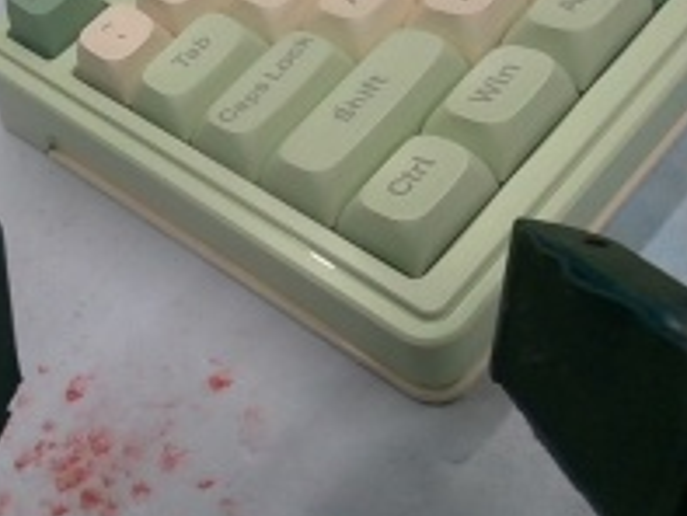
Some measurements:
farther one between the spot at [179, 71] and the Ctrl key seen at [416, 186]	spot at [179, 71]
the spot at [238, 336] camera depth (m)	0.15
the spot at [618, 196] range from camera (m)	0.15
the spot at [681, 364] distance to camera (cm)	8
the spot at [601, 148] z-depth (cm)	14
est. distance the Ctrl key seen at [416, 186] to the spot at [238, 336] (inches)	2
